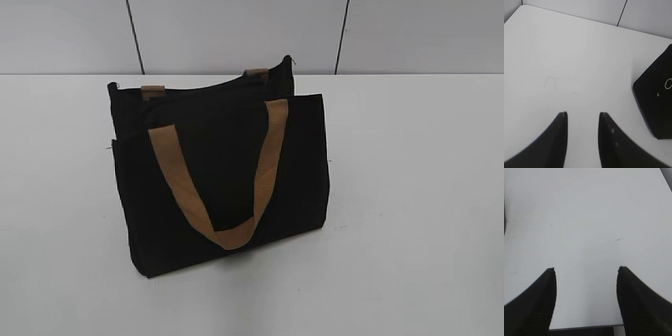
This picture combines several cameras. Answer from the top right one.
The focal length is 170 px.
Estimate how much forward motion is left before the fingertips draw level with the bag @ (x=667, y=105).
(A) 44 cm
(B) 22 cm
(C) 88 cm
B

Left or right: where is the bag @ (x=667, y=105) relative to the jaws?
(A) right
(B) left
A

